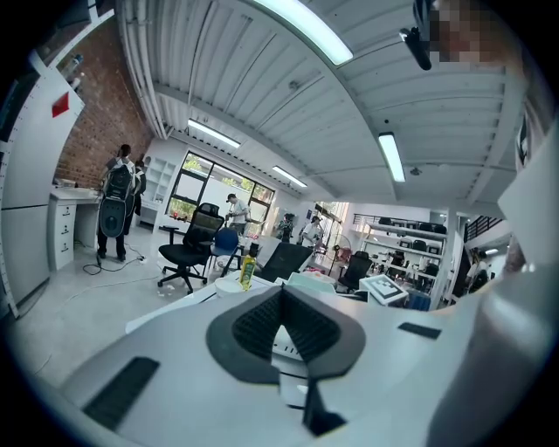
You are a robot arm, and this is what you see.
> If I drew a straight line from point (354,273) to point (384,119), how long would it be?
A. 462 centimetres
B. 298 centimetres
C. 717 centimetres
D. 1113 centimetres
B.
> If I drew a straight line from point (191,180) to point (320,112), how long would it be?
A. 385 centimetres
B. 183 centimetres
A.
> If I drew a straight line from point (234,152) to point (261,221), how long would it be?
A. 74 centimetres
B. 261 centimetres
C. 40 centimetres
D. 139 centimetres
B.
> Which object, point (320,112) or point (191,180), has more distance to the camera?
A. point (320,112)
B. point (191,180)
B.
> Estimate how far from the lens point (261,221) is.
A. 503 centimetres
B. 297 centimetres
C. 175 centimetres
A.
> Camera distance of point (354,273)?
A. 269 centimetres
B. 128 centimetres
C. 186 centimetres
A.
